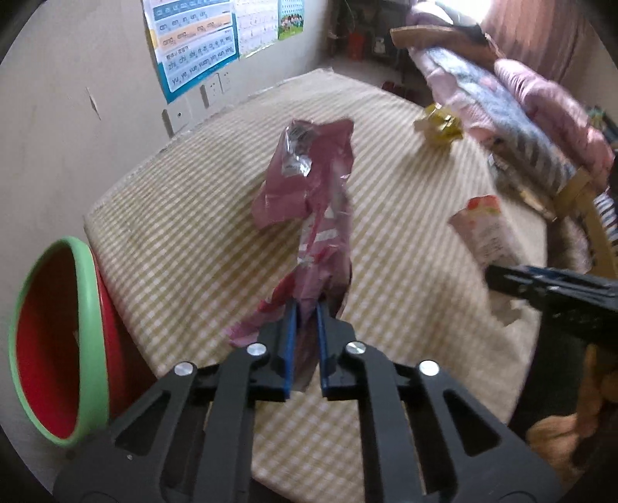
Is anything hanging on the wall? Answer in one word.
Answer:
Yes
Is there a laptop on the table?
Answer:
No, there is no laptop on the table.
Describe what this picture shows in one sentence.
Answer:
A black gripper holds a crumpled pinkish-purple wrapper over a table with a checked covering, with a red and green bin to the left, other wrappers on the right and a pile of bedding in the background.
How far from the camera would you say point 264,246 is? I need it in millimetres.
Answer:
204
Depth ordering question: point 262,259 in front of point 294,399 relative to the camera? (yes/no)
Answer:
No
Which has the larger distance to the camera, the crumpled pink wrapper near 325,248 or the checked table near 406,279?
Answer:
checked table
